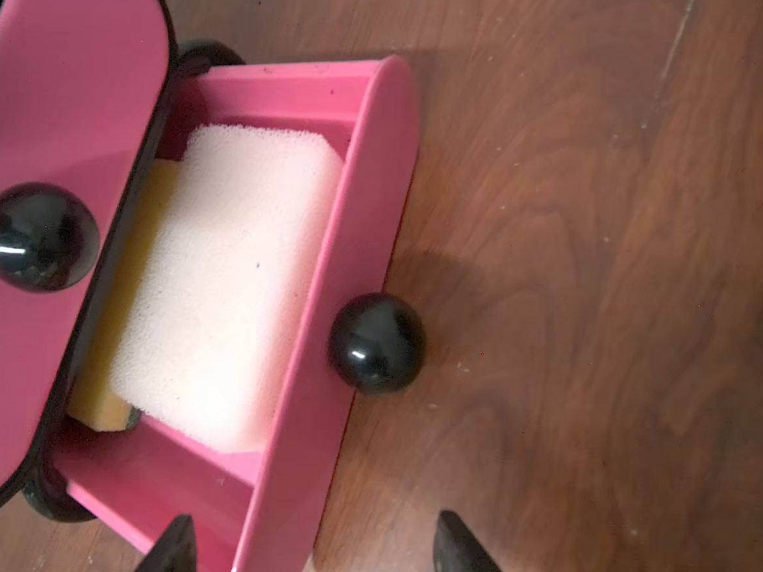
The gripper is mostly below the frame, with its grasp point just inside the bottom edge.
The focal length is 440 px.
From the end effector fingertips to the round black knob at (375,332) it is 5.5 cm.
From the end effector fingertips to the pink plastic drawer at (141,474) it is 10.6 cm.
From the end effector fingertips to the pale sponge at (237,210) it is 10.7 cm.
